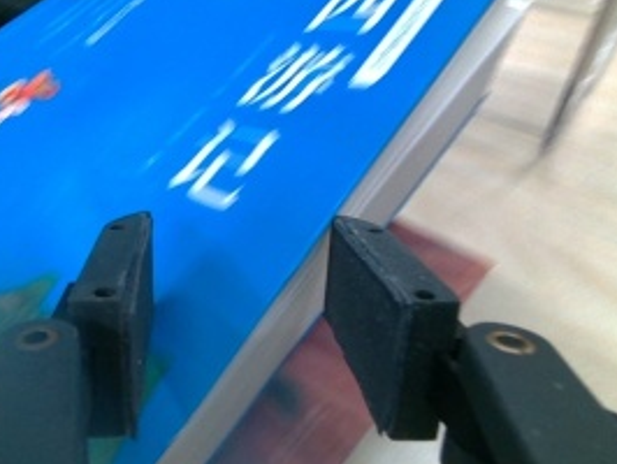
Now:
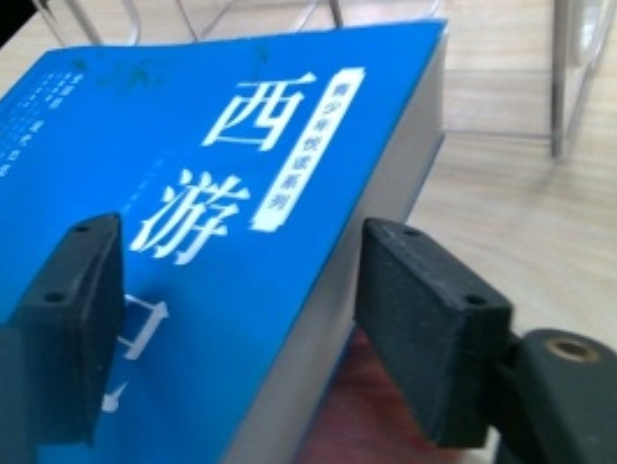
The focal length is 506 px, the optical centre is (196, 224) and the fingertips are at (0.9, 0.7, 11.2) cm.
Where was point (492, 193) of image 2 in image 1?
[485, 167]
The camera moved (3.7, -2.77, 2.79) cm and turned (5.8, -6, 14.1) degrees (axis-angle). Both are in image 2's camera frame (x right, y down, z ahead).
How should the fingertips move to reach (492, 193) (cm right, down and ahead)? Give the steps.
In image 1: (485, 167)
Lens distortion: small
Without the rotation = (485, 167) rotated by (-5.8, 6, -14.1) degrees = (537, 137)
Parallax in y = 137 - 193 = -56 px
Pixels from centre = 137 - 224 = -87 px
Depth = (focal length · move down - pixels from centre · move ahead) / parallax = (506 · (-2.77) - (-87) · 2.79) / (-56) = (-1401.62 - (-242.73)) / (-56) = -1158.89 / (-56) = 20.7 cm
Right of the camera = (x - centre x) · depth / focal length = (492 - 196) · 20.7 / 506 = 12.1 cm
Down from the camera = (y - centre y) · depth / focal length = (193 - 224) · 20.7 / 506 = -1.3 cm
Offset = (right, down, depth) - fingertips = (12.1, -1.3, 20.7) - (0.9, 0.7, 11.2) = (11.2, -2.0, 9.5) cm
Between the fingers? no
